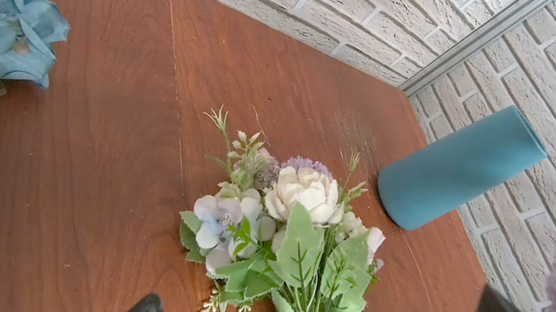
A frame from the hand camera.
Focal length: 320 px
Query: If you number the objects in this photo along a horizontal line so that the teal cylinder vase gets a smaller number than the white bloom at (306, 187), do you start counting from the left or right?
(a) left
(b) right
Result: (b) right
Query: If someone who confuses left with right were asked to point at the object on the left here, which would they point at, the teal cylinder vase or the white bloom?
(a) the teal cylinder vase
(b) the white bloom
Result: (a) the teal cylinder vase
